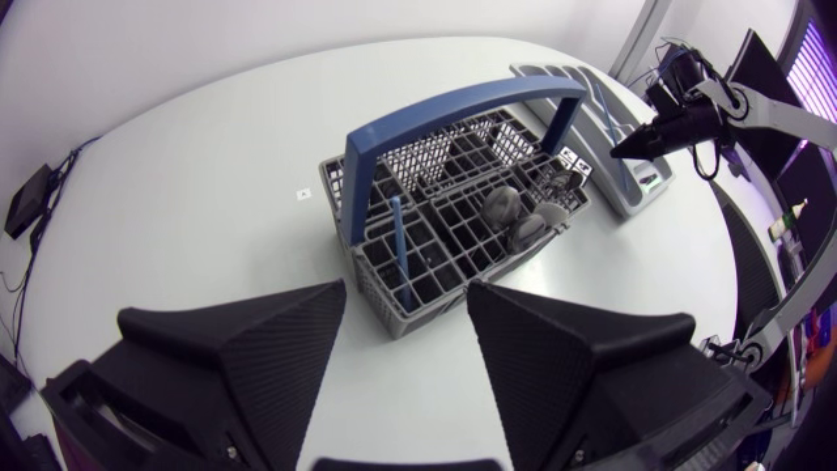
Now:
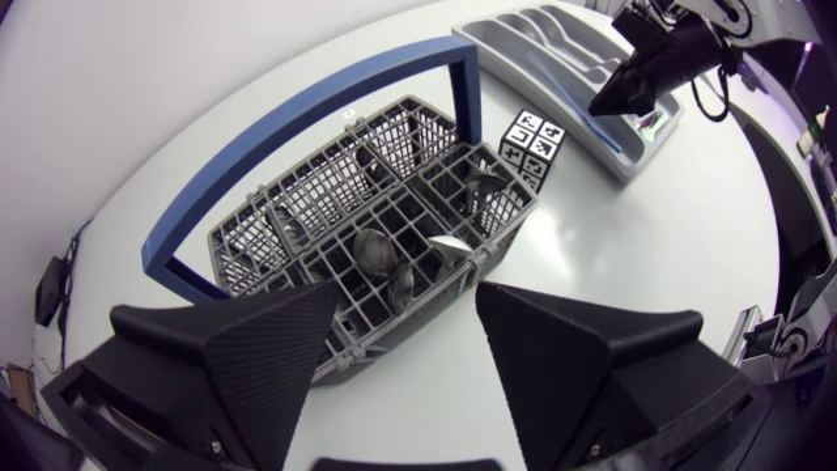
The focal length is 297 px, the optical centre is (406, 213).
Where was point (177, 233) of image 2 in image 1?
[416, 131]
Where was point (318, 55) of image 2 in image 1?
[382, 50]
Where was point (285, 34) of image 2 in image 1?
[357, 21]
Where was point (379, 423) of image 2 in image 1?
[425, 380]
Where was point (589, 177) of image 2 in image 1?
[598, 209]
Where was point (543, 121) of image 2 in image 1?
[578, 157]
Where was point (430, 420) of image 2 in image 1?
[471, 379]
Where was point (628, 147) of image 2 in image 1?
[628, 194]
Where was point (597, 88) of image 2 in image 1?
[614, 141]
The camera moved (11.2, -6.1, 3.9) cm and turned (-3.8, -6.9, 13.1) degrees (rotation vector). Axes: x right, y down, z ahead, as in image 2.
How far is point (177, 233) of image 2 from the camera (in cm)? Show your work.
In image 1: (416, 131)
Lens distortion: too large to triangulate
Estimated depth: about 10.1 cm
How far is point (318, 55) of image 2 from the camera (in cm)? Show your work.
In image 1: (382, 50)
Lens distortion: too large to triangulate
Estimated depth: about 52.4 cm
